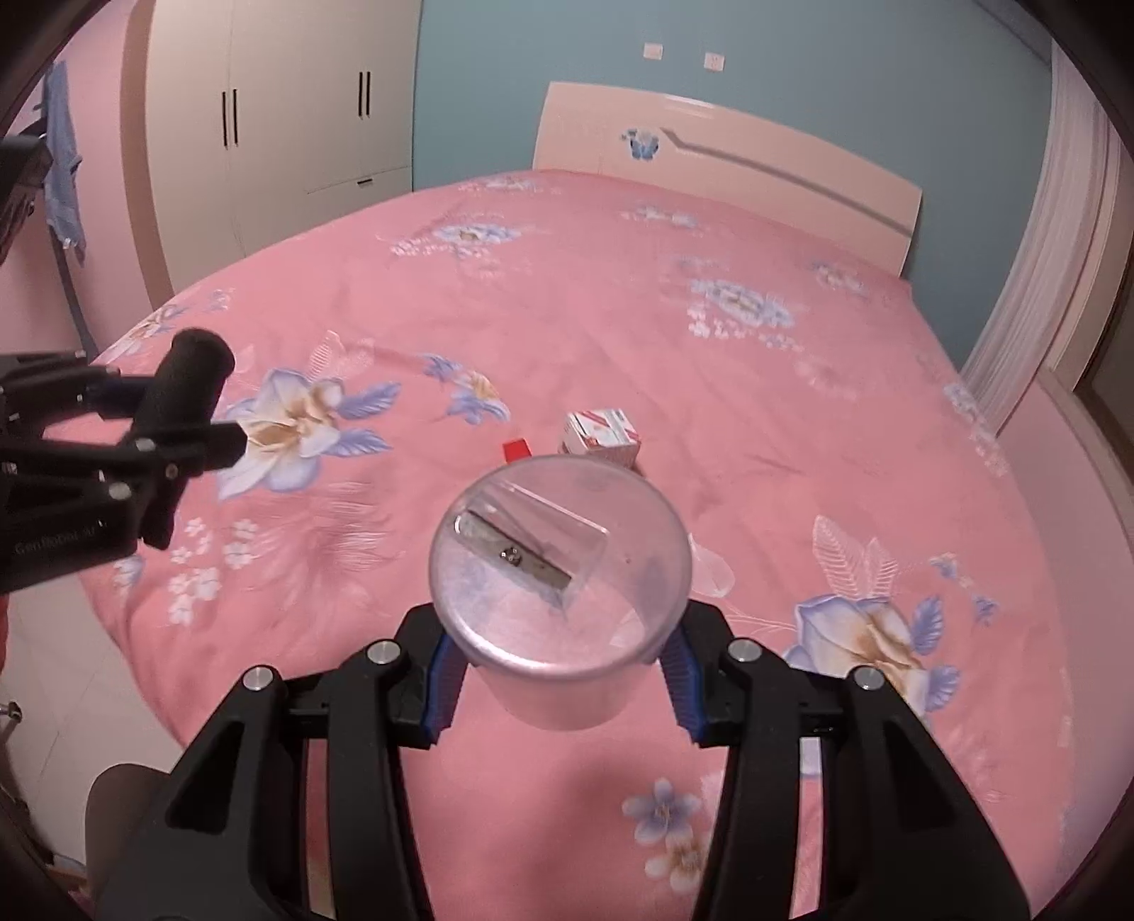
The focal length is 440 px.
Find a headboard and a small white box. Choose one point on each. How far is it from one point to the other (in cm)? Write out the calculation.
Headboard: pixel (671, 142), depth: about 147.5 cm
Small white box: pixel (600, 433), depth: about 36.7 cm
Gap across the image: about 145.3 cm
Depth gap = 147.5 - 36.7 = 110.8 cm
Distance = sqrt(gap across the image^2 + depth gap^2) = sqrt(145.3^2 + 110.8^2) = 182.7 cm
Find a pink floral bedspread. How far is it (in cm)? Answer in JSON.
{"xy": [840, 484], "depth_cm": 41.3}
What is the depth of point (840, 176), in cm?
123.9
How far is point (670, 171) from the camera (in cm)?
156.3
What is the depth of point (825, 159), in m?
1.226
